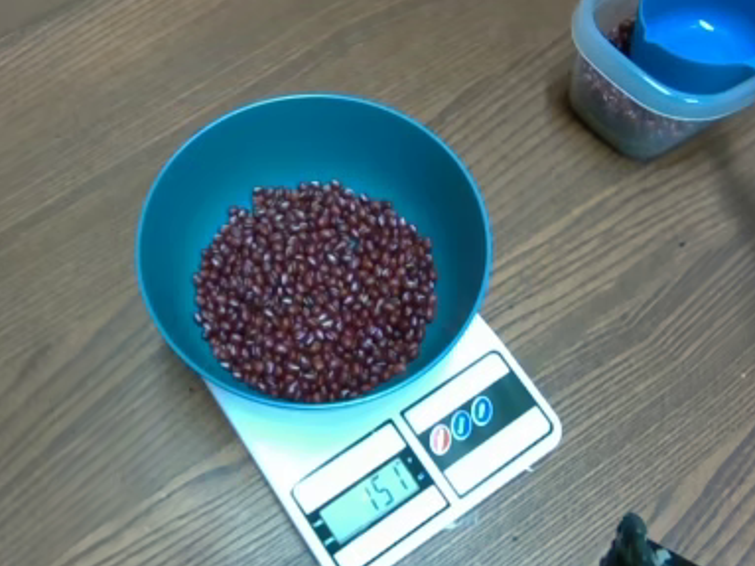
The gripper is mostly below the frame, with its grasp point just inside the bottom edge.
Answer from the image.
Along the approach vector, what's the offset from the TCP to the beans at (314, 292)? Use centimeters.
24.7 cm.
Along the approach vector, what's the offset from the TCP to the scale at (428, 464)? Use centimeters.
21.0 cm.
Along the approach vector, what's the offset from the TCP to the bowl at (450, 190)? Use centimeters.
25.5 cm.
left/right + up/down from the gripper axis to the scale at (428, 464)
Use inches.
Right by 2.7 in; down by 5.6 in.
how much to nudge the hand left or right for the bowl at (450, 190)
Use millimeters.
Right by 76 mm.
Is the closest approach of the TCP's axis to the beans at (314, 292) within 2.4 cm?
No.
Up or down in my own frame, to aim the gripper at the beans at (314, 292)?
Down.
